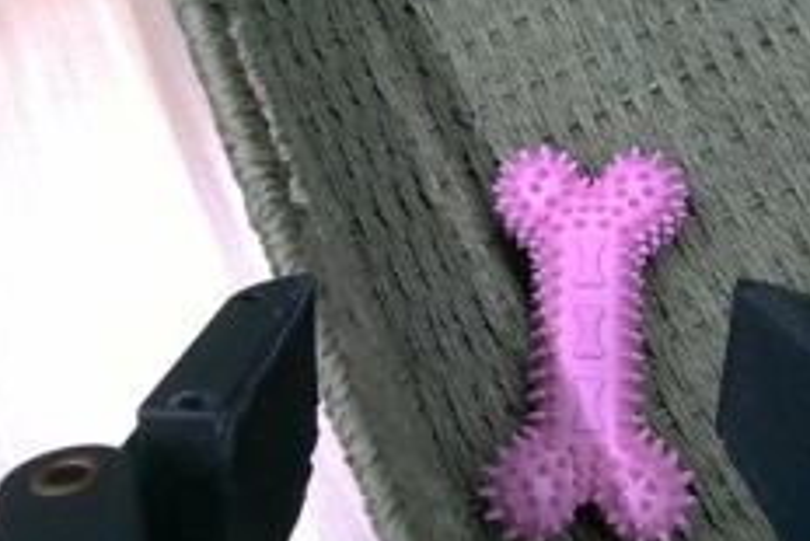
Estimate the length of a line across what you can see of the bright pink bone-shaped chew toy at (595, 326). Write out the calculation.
Physical size ≈ 9.2 cm
Edges: (588, 501), (602, 181)
Apparent size = √((602 − 588)² + (501 − 181)²) = 320 px
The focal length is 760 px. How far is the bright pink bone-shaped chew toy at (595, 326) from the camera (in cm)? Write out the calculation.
Distance from the camera = focal length × physical size / apparent size = 760 × 9.2 / 320 = 21.8 cm
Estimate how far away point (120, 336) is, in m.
0.269
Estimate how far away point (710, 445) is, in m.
0.230
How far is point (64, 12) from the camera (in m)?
0.310
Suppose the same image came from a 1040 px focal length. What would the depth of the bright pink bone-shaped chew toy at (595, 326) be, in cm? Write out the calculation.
Distance from the camera = focal length × physical size / apparent size = 1040 × 9.2 / 320 = 29.9 cm
